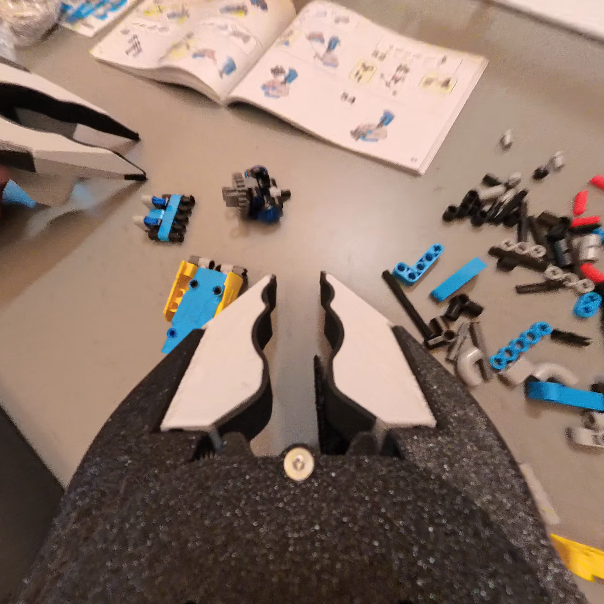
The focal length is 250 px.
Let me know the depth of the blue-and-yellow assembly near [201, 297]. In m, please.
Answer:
about 0.154 m
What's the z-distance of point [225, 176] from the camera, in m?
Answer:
about 0.202 m
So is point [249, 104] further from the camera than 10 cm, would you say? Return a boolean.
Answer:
true
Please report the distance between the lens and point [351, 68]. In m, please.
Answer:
about 0.212 m
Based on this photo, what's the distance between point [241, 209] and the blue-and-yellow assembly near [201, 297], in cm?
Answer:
about 6.5 cm
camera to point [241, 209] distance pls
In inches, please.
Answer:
about 6.7 in
